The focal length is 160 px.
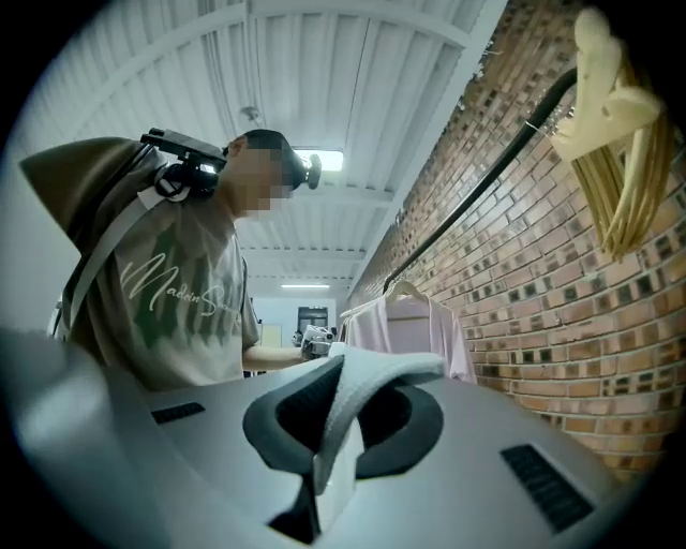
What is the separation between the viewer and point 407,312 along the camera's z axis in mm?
597

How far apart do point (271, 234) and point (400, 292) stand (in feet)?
8.285

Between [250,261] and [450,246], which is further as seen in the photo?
[250,261]

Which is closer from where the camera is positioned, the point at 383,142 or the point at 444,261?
the point at 444,261

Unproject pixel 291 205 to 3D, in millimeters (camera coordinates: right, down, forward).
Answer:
(-738, -951, 1985)

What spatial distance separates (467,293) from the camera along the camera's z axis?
28.67 inches

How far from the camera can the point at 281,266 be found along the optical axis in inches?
142.34

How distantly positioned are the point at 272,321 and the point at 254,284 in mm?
2275

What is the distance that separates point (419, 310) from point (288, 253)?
112.03 inches

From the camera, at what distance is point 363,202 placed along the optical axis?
177.8cm

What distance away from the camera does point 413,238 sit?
129.1 centimetres

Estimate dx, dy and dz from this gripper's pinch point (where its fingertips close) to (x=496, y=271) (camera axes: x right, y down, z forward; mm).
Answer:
(662, -77, 455)

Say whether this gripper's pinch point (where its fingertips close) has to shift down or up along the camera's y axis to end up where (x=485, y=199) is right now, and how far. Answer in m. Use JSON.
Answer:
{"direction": "up", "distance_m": 0.422}

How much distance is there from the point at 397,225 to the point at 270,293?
3696 millimetres

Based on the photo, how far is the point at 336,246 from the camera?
117.51 inches

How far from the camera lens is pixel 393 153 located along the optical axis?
4.505 ft

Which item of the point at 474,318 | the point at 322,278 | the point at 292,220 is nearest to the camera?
the point at 474,318

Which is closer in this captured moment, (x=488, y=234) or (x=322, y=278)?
(x=488, y=234)

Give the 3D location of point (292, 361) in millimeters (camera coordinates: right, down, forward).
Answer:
(-164, 254, 442)

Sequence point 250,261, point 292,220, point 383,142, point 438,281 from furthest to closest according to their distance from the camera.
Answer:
point 250,261, point 292,220, point 383,142, point 438,281

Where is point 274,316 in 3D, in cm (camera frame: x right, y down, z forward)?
(-272.4, 150.3, 577.6)

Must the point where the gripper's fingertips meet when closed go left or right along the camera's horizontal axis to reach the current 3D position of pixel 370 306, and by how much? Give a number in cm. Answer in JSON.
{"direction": "right", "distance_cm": 9.9}

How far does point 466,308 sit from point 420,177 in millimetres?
1040

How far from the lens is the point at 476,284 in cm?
67.5

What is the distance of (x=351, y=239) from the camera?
2795mm

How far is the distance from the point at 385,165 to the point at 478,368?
1.880 meters

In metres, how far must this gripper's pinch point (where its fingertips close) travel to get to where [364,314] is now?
0.508
